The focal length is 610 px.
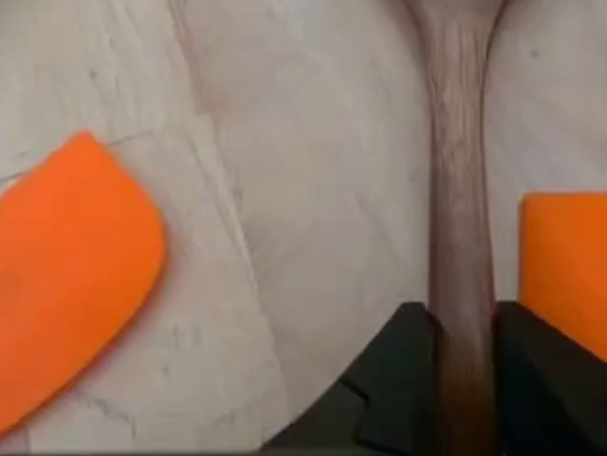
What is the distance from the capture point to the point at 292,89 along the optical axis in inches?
5.30

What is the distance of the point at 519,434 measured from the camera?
0.08 metres

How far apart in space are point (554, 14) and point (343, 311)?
8.0 cm

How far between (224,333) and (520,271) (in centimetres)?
5.8

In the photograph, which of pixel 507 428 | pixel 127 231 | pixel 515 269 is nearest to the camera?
pixel 507 428

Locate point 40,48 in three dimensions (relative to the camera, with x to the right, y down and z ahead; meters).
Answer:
(-0.059, -0.041, 0.149)

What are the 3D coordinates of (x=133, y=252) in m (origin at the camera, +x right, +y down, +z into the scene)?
(-0.033, 0.005, 0.128)

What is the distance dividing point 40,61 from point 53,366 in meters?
0.07

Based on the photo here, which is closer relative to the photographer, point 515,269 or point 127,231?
point 515,269

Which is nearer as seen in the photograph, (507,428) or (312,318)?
(507,428)

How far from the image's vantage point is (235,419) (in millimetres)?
117

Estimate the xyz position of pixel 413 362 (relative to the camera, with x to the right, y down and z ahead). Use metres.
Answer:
(0.014, 0.017, 0.079)

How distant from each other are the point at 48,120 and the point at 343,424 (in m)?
0.11

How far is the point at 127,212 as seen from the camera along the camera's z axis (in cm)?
13.0

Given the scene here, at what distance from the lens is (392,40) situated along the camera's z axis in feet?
0.44

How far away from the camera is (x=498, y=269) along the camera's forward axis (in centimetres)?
10.9

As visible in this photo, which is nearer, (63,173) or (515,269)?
(515,269)

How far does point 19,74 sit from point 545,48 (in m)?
0.12

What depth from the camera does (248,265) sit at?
12.5cm

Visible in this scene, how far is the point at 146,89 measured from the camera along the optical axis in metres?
0.14

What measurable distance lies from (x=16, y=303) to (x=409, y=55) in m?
0.09

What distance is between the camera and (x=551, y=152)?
120 millimetres

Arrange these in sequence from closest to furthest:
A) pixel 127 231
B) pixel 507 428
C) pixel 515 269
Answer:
pixel 507 428 → pixel 515 269 → pixel 127 231
